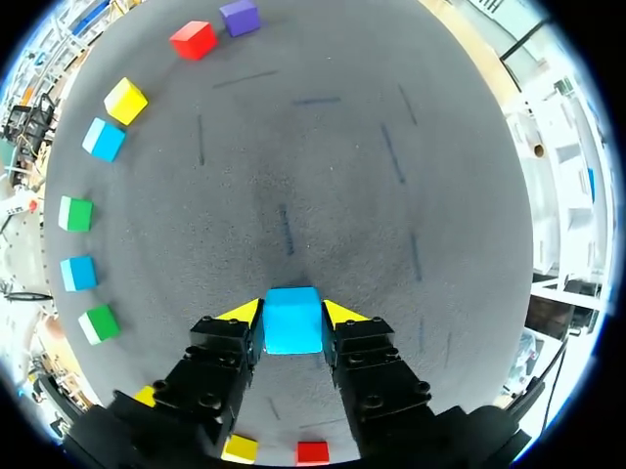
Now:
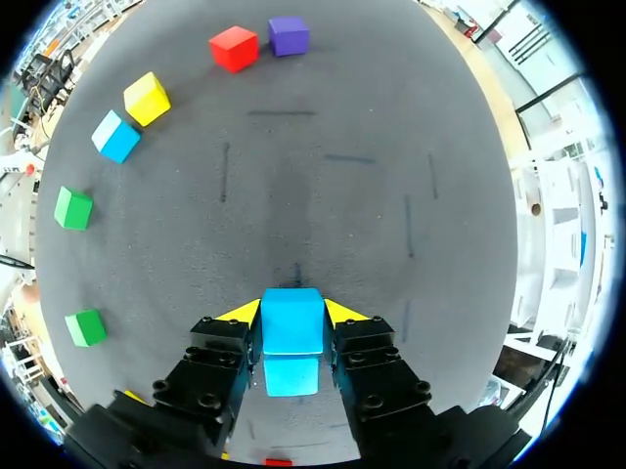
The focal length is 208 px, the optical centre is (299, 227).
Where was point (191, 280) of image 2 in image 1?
[183, 246]
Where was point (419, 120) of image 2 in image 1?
[381, 59]
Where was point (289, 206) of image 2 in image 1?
[263, 153]
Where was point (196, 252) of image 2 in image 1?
[184, 217]
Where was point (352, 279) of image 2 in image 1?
[343, 213]
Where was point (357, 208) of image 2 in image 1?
[332, 142]
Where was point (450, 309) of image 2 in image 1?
[463, 239]
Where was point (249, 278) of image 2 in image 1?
[237, 230]
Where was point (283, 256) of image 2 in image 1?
[265, 201]
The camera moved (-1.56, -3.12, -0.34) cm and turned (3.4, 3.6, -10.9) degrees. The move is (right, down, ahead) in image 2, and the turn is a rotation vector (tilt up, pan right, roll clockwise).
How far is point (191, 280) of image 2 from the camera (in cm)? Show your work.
Same point in image 1: (183, 246)
Lens distortion: too large to triangulate
Estimated depth ≈ 12.1 cm
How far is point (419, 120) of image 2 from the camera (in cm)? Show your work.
Same point in image 1: (381, 59)
Lens distortion: too large to triangulate
Estimated depth ≈ 14.6 cm
